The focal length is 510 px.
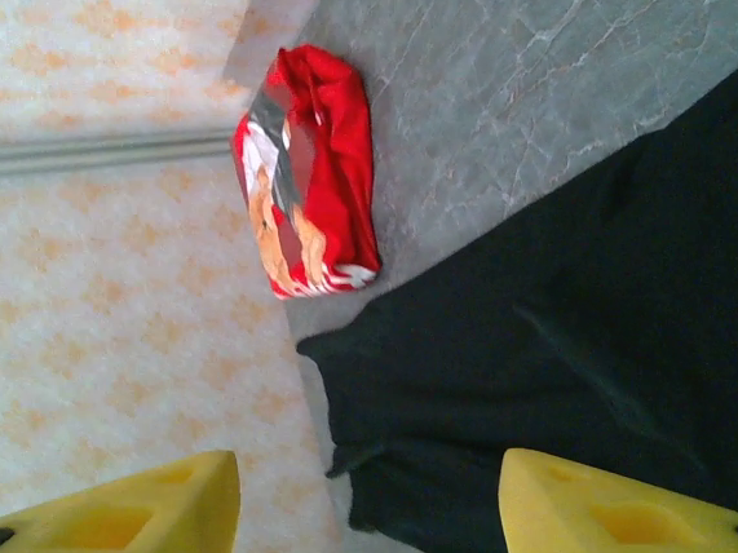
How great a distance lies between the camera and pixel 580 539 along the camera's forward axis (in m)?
0.061

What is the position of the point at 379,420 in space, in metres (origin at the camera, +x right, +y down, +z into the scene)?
(0.009, 0.131, 0.459)

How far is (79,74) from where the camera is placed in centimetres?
51.0

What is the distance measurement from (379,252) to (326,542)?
564mm

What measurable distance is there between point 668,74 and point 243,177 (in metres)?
0.467

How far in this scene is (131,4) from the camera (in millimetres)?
420

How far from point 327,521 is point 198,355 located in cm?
32.6

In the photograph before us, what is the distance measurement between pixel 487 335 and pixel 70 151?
61.9cm

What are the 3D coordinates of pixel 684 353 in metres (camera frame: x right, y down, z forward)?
(0.117, 0.029, 0.186)

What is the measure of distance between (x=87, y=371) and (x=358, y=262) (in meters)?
0.461

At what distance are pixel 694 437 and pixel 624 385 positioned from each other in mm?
30

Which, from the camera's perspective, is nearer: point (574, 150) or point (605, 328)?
point (605, 328)

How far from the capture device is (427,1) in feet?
0.987

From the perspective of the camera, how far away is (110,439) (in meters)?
0.661

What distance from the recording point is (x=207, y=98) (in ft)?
2.082

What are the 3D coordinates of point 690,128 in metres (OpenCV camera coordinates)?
(0.112, -0.051, 0.175)

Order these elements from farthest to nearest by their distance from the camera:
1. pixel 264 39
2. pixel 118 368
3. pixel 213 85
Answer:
pixel 118 368 > pixel 213 85 > pixel 264 39

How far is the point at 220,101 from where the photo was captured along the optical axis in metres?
0.652

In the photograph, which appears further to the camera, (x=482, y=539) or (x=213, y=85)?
(x=213, y=85)

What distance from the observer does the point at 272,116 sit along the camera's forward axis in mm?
455

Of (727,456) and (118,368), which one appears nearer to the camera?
(727,456)

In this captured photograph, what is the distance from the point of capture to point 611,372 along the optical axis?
0.651ft

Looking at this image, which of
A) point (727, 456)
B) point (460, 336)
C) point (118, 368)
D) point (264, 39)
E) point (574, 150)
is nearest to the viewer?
point (727, 456)
